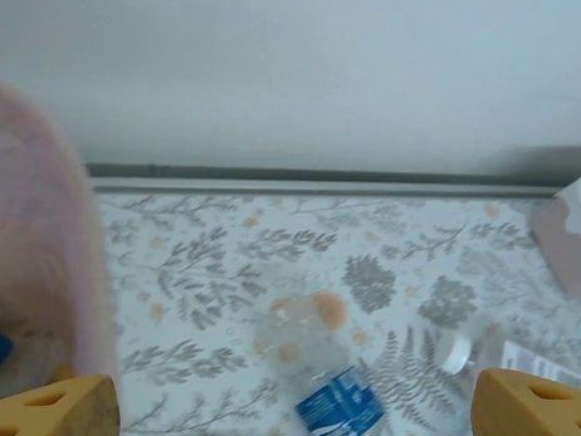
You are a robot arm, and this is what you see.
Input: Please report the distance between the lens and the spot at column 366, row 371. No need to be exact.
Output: ~0.47 metres
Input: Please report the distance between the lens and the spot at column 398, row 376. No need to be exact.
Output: ~0.48 metres
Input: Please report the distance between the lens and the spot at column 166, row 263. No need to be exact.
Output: ~0.47 metres
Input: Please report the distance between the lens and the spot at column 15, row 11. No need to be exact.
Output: ~0.35 metres
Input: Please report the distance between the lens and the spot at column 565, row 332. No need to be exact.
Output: ~0.55 metres
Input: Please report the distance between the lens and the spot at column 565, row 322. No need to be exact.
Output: ~0.56 metres
